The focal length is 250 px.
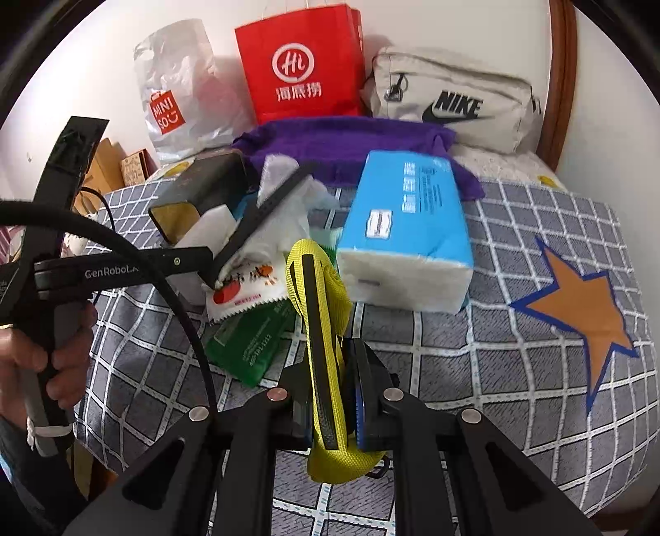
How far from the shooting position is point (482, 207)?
0.826 feet

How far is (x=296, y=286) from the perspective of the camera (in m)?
0.117

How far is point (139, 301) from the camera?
0.211 metres

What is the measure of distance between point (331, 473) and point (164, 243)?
30.8 cm

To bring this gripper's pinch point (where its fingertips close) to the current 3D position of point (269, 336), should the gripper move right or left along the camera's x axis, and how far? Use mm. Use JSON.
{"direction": "left", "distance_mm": 48}

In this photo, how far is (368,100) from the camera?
1.331 feet

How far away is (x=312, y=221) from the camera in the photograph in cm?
26.1

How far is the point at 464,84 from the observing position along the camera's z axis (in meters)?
0.310

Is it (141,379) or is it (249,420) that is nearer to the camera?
(249,420)

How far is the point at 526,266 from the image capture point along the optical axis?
0.642 ft

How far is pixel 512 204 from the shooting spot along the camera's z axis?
25.0cm

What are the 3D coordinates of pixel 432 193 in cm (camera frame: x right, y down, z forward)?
(7.5, -6.6, 17.7)

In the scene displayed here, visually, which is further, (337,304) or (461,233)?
(461,233)

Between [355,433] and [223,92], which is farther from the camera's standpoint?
[223,92]

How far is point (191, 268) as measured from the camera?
0.483 feet

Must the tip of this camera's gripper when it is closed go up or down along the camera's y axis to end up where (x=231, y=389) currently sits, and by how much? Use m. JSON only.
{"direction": "down", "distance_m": 0.040}

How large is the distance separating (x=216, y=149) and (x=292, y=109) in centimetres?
18.7

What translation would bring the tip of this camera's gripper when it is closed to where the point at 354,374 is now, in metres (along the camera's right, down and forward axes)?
(0.006, -0.003, -0.042)

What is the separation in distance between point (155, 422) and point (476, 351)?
0.786 feet

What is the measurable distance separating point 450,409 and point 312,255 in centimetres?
12.2

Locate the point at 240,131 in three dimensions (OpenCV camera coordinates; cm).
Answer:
(-20.7, -32.6, 46.0)

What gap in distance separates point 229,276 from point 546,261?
29.8 centimetres

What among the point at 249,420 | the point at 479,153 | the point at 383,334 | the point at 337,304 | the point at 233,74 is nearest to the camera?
the point at 249,420

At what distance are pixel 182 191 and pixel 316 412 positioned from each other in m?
0.255

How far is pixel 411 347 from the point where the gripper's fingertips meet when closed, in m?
0.062

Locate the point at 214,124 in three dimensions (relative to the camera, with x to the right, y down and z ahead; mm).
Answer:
(-250, -324, 412)

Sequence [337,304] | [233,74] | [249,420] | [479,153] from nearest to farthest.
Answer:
[249,420]
[337,304]
[479,153]
[233,74]
